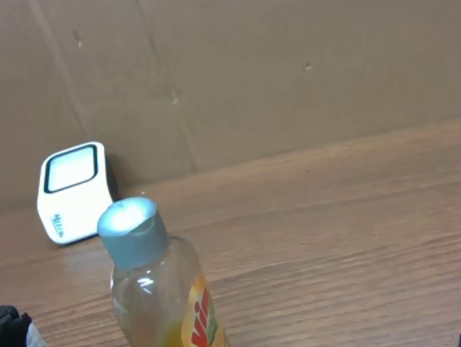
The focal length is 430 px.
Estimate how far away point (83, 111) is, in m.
0.632
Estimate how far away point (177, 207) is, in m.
0.571
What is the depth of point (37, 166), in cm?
68.1
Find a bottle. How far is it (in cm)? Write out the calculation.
Position in the image: (171, 324)
Edge pixels: (123, 331), (210, 296)
Size in the image = √((210 − 123)² + (331 − 296)²) = 94 px
Physical size ≈ 4.8 cm
Distance = focal length × physical size / size in the image = 430 × 4.8 / 94 = 22.0 cm
